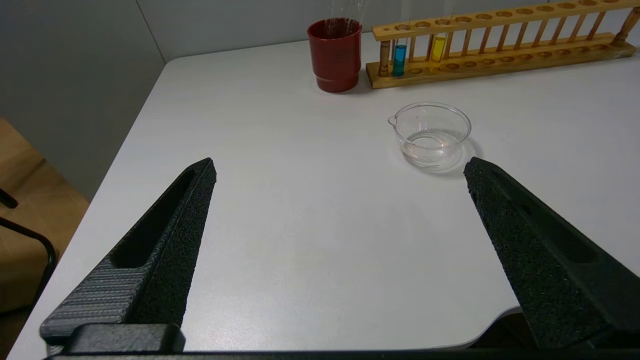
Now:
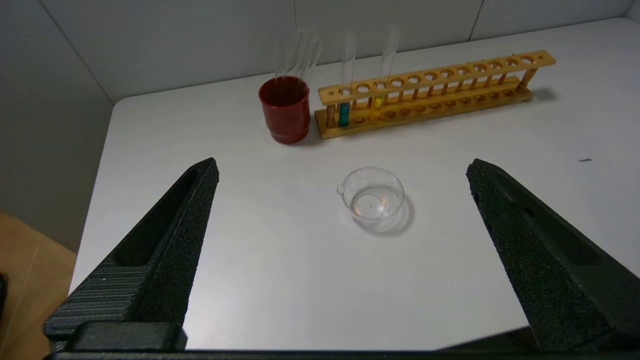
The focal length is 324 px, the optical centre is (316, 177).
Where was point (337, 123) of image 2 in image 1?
[390, 72]
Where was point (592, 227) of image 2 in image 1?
out of view
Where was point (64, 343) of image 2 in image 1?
on the gripper
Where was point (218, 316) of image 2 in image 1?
[237, 243]
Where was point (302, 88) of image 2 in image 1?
[353, 26]
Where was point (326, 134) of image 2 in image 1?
[378, 82]
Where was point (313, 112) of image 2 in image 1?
[364, 63]
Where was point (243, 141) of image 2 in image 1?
[288, 90]
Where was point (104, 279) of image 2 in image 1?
on the gripper
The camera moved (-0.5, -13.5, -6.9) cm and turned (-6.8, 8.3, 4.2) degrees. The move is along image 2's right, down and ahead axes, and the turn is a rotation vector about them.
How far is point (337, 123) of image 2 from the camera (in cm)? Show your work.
Match in image 1: (390, 72)
Lens distortion: small
Without the rotation = (390, 72) rotated by (6.8, -8.3, -4.2) degrees = (335, 27)
Shift in y = 27 - 123 = -96 px
Pixels from centre = 27 - 177 = -150 px
Depth = (focal length * move down - pixels from centre * move ahead) / shift = (324 * (-13.5) - (-150) * (-6.9)) / (-96) = (-4374 - 1035) / (-96) = -5409 / (-96) = 56.3 cm
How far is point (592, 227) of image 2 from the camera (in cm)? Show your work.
Match in image 1: out of view, so can't triangulate
Depth: about 44.2 cm
